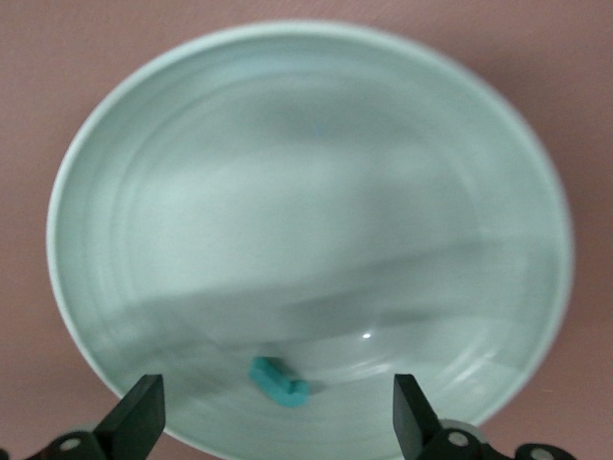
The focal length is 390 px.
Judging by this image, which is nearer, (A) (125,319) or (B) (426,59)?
(B) (426,59)

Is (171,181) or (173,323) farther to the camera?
(173,323)

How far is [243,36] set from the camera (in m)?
0.113

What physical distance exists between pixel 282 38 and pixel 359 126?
0.041 meters

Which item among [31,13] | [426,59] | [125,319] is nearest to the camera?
[426,59]

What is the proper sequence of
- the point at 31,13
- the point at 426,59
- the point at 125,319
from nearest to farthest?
the point at 426,59 → the point at 31,13 → the point at 125,319

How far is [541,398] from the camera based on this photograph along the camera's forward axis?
0.197m

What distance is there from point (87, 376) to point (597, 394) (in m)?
0.264

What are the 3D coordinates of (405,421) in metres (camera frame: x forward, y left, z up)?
(0.131, -0.034, -0.066)

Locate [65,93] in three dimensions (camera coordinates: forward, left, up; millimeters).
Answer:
(146, 91, 52)

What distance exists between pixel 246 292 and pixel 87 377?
0.352 ft

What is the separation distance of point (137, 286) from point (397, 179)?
0.120 metres

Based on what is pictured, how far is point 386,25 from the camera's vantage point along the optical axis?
0.436 feet

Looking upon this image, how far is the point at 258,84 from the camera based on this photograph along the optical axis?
0.132m

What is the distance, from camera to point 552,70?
5.38 inches

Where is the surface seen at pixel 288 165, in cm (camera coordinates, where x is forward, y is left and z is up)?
(15.0, 0.7, 2.5)

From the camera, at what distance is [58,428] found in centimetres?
22.0

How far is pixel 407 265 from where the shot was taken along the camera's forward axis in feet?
0.538

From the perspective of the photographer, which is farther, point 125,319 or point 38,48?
point 125,319

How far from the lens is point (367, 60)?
12.1 cm

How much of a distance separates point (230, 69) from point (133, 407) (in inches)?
4.46

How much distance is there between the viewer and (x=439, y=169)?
145 millimetres

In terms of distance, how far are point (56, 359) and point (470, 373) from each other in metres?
0.205
